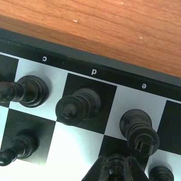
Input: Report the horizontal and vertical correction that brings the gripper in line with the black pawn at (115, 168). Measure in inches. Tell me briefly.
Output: 0.1 inches left and 0.2 inches down, then it's aligned.
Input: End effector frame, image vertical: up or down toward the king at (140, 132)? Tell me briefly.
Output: Direction: up.
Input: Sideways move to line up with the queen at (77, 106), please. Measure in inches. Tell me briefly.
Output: Maybe 0.7 inches left.
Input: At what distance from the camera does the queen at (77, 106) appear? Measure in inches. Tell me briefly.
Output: Somewhere near 2.7 inches.
